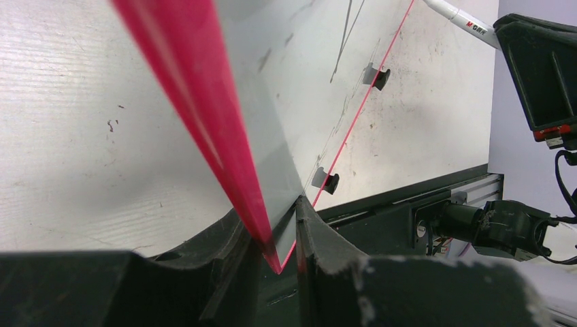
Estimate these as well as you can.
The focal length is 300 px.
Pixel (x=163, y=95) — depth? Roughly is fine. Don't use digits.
nine inches
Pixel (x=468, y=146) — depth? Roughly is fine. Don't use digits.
twenty-three inches
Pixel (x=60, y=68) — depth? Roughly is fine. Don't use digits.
eight inches
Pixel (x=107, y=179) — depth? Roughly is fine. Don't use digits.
nine inches
